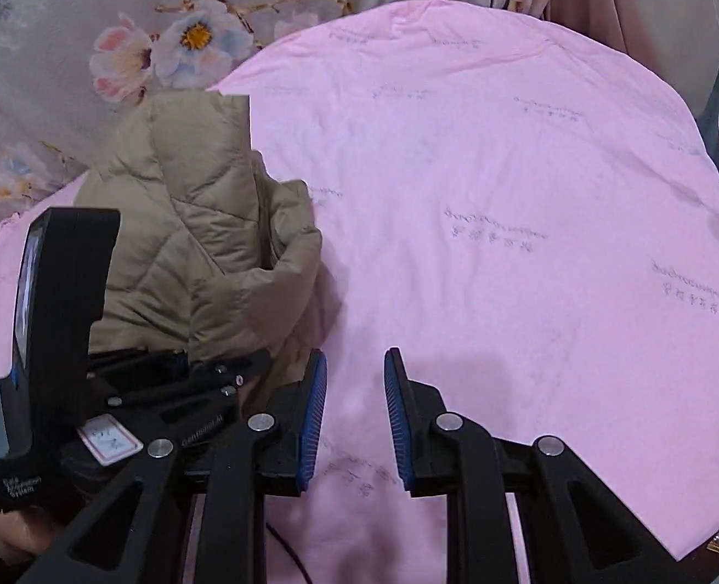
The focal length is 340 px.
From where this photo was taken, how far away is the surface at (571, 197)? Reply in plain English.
The surface at (571, 197) appears at a camera distance of 27.0 cm.

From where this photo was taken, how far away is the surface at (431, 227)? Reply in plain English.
The surface at (431, 227) appears at a camera distance of 29.2 cm.

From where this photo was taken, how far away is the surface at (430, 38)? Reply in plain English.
The surface at (430, 38) appears at a camera distance of 48.7 cm.

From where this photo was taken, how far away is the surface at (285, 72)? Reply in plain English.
The surface at (285, 72) appears at a camera distance of 53.8 cm.

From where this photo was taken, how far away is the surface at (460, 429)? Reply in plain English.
The surface at (460, 429) appears at a camera distance of 7.5 cm.

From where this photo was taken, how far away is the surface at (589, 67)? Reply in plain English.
The surface at (589, 67) appears at a camera distance of 36.3 cm.

